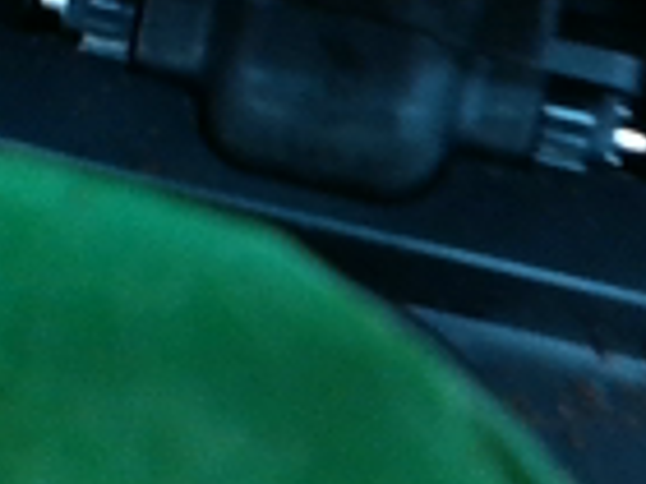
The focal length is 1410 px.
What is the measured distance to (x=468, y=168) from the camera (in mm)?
128

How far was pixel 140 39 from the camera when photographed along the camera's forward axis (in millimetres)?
130

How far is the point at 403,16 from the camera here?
12.4 cm

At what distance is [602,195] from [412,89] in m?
0.020

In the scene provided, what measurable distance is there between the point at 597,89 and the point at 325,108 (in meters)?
0.025

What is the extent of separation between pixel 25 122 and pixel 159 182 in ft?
0.044

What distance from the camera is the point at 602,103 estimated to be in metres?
0.129

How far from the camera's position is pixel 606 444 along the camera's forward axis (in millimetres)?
128

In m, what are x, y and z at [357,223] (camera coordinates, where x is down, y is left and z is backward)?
(-0.002, -0.003, -0.125)

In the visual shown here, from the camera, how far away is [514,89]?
0.419 ft

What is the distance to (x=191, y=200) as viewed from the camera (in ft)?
0.417

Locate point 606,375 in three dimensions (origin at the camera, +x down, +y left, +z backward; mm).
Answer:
(12, -26, -131)

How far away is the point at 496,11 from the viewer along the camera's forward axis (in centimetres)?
12.3

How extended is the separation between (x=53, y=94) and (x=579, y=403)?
2.19 inches

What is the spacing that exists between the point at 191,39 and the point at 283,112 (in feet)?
0.039

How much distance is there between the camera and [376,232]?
125 mm

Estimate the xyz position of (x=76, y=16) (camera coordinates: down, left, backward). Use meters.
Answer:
(-0.021, 0.023, -0.131)

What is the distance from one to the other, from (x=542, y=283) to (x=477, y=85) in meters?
0.019
